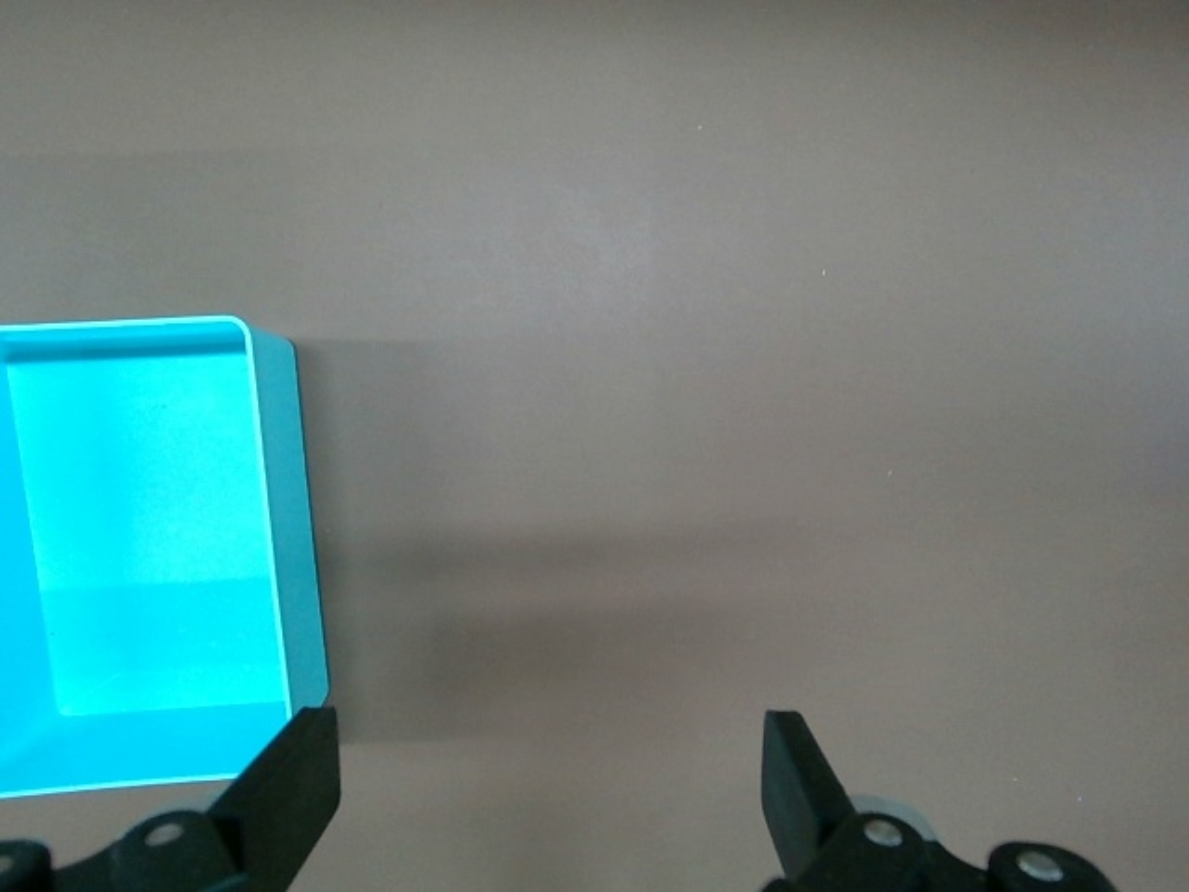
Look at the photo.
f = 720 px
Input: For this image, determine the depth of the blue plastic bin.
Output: 0.584 m
